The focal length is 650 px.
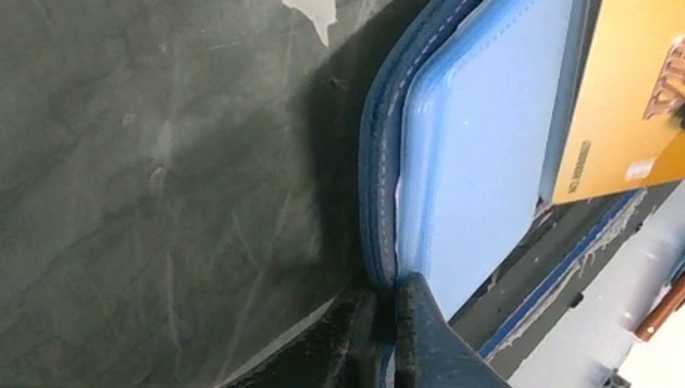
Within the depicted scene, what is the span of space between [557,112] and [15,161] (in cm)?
12.6

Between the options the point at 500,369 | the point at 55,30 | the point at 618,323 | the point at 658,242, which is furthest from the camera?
the point at 618,323

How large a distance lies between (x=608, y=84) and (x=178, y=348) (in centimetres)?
11.8

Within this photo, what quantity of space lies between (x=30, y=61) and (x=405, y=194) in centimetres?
7.1

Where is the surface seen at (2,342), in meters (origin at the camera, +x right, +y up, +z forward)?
(-0.046, -0.020, 0.092)

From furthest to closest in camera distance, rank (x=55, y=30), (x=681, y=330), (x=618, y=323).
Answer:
(x=681, y=330), (x=618, y=323), (x=55, y=30)

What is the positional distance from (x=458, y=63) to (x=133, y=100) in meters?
0.056

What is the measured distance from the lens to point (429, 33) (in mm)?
116

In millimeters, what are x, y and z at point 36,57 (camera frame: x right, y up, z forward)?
(-34, 15, 76)

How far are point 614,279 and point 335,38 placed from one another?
0.368 meters

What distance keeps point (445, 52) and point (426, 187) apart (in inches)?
1.07

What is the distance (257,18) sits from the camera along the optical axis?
9.6 centimetres

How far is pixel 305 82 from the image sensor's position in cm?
10.9

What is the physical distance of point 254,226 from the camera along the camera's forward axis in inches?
4.66

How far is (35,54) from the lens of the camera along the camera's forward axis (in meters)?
0.076

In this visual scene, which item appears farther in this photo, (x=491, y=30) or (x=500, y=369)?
(x=500, y=369)

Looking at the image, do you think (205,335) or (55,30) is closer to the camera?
(55,30)

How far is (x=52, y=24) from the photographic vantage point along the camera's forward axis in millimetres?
76

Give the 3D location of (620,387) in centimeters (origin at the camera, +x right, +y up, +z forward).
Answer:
(32.8, -22.9, 72.2)

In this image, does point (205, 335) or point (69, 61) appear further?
point (205, 335)

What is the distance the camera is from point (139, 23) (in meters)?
0.083

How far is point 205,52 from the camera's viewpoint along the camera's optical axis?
0.092 meters

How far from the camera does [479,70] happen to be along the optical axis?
12.1 cm
